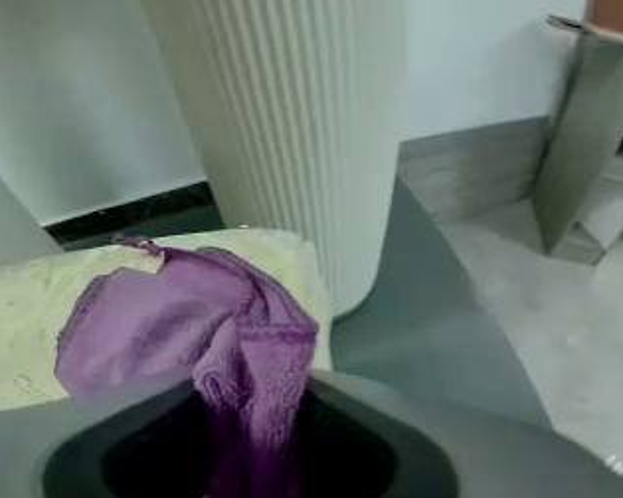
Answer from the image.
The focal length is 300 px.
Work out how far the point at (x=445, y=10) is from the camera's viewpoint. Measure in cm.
The range from the camera to the point at (x=445, y=10) is 59.7cm.

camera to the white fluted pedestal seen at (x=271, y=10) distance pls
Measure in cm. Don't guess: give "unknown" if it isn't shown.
The white fluted pedestal seen at (x=271, y=10) is at a depth of 17.7cm.

